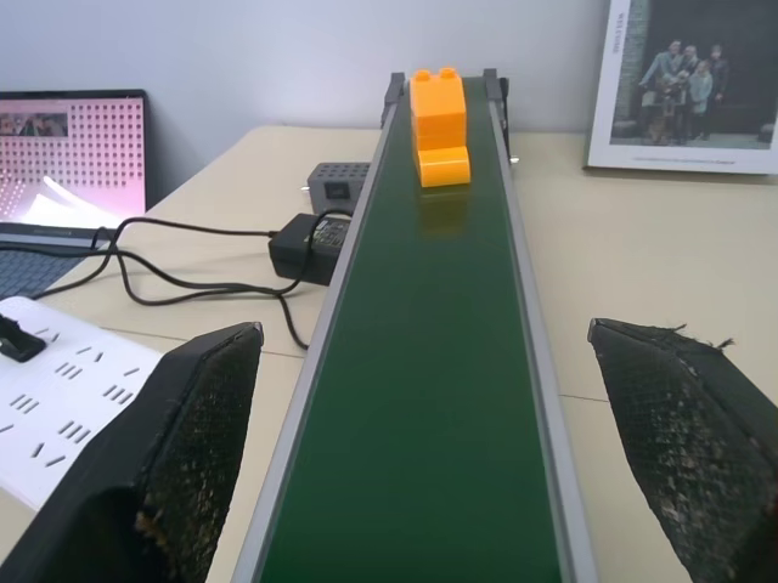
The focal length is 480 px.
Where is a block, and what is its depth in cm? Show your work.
Position in the image: (439, 128)
Edge pixels: (436, 75), (443, 186)
Span in the image = √((443 - 436)² + (186 - 75)²) = 111 px
Actual span ≈ 7.2 cm
Depth = focal length · actual span / span in the image = 480 · 7.2 / 111 = 31.1 cm
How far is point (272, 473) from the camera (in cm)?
15.7
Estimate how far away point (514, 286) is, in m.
0.225
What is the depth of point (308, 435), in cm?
16.8
